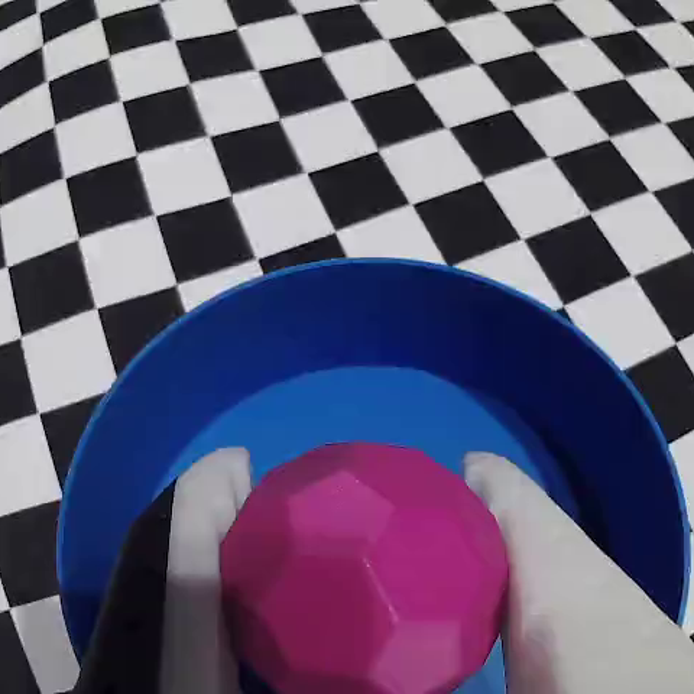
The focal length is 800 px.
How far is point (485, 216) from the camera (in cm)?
19.1
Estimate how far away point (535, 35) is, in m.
0.224
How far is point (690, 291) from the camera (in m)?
0.182
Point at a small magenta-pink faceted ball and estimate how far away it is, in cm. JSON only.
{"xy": [365, 560], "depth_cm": 7.5}
